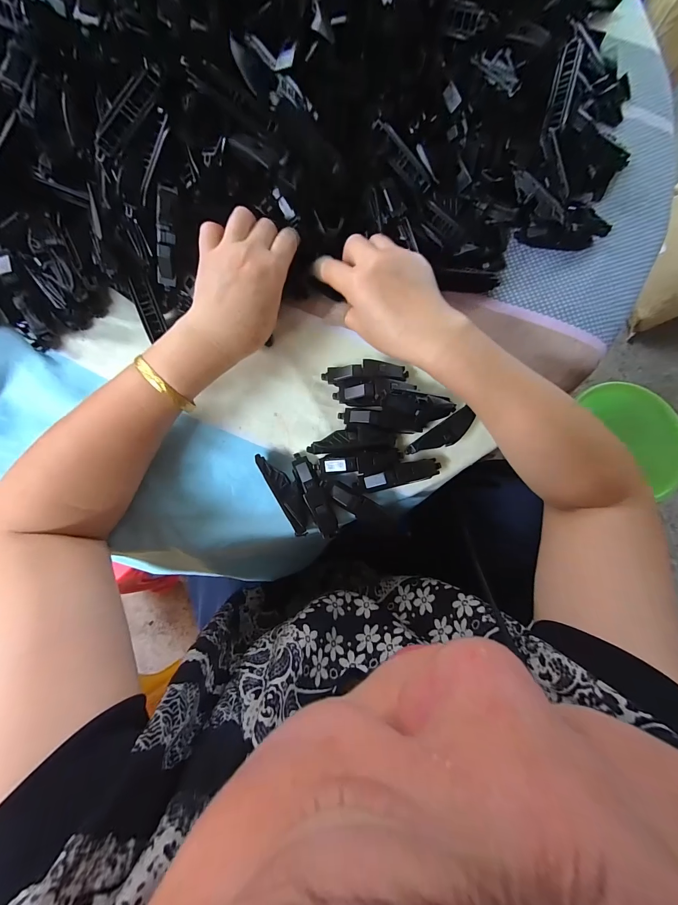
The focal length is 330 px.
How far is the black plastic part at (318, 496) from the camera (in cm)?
29.4
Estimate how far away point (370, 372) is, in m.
0.306
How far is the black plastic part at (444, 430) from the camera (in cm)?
31.1
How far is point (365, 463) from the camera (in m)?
0.289
